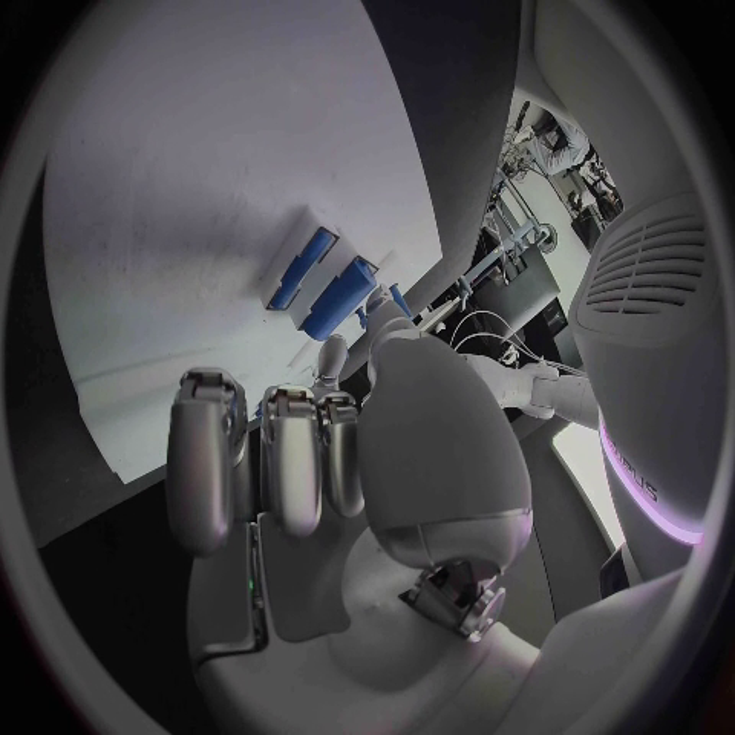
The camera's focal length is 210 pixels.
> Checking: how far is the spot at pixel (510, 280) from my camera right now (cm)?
approximately 123.3 cm
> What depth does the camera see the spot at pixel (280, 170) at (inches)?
approximately 2.7 in
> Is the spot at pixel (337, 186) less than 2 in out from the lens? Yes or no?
no
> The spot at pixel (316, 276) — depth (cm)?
approximately 12.6 cm
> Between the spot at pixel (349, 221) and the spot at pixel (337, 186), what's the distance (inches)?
approximately 1.2 in
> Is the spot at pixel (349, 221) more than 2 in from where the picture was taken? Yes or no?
yes
